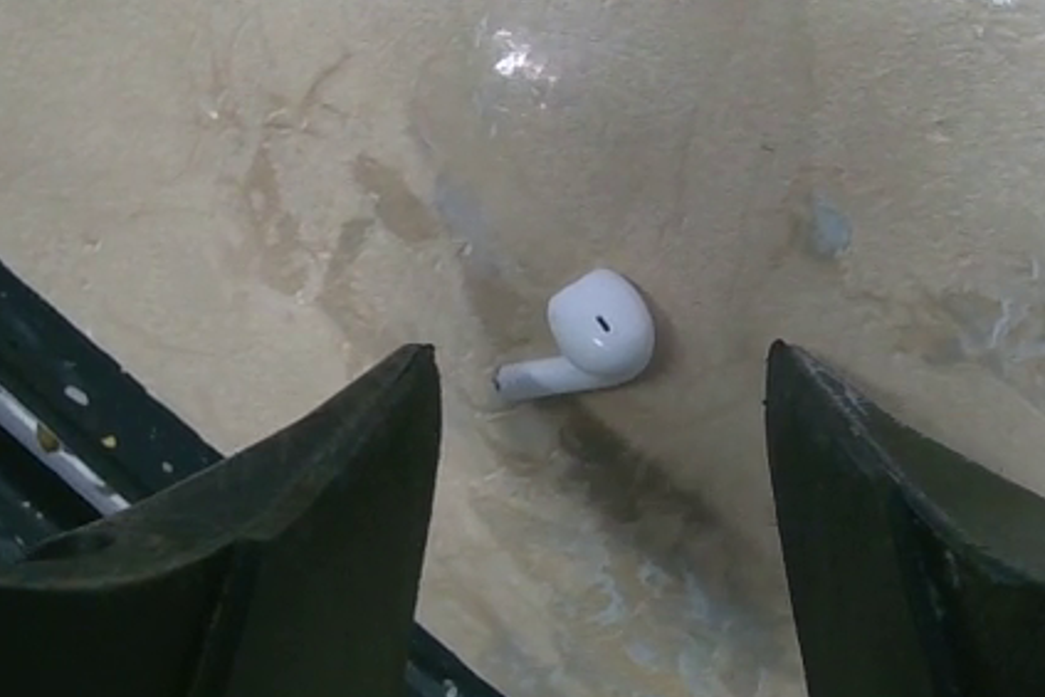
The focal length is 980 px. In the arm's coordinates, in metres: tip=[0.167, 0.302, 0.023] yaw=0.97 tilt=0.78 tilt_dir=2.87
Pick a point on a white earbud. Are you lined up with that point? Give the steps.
White earbud: at (604, 332)
Where the gripper would land if it went straight down: (609, 359)
Error right in the image ~ -0.001 m
Error up in the image ~ 0.004 m
Image right, in the arm's axes = (cos(yaw), sin(yaw)) = (cos(0.97), sin(0.97)) = (0.565, 0.825)
Image up, in the arm's axes = (-sin(yaw), cos(yaw)) = (-0.825, 0.565)
Move = error right * image right + error up * image up = -0.001 * (0.565, 0.825) + 0.004 * (-0.825, 0.565) = (-0.004, 0.001) m
New position = tip + move = (0.167, 0.302) + (-0.004, 0.001) = (0.163, 0.303) m
Length of the move = sqrt((-0.004)**2 + 0.001**2) = 0.004 m
Lined up (within 0.02 m)? 0.004 < 0.02, so yes
